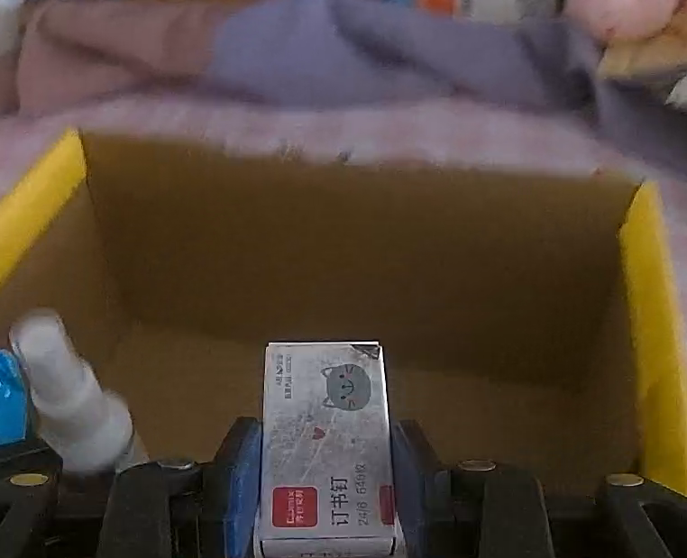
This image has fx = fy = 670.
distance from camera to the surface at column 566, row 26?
about 50.7 cm
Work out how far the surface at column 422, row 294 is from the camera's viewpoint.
about 29.1 cm
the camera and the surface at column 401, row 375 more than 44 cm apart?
no
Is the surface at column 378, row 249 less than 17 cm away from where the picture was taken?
no
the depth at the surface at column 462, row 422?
about 30.4 cm
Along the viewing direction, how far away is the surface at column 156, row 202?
about 29.0 cm
